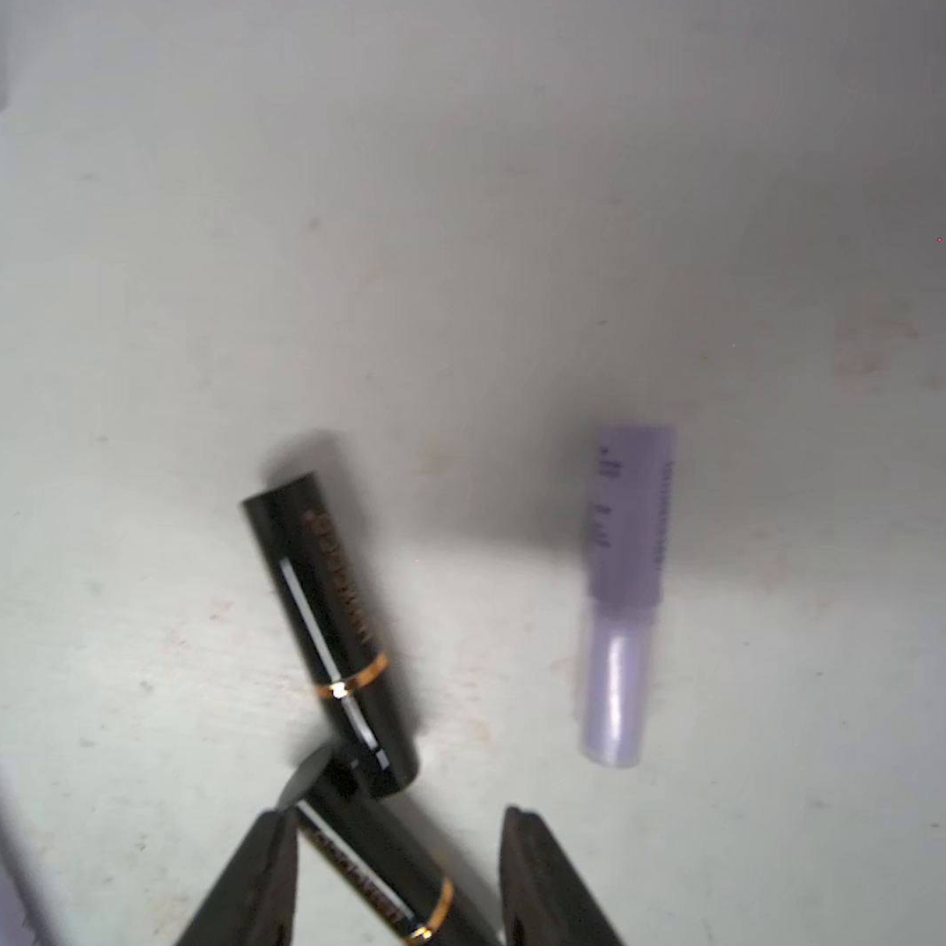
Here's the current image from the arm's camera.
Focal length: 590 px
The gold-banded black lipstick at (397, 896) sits 15.5cm from the camera.
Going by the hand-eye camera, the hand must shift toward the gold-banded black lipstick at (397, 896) down.
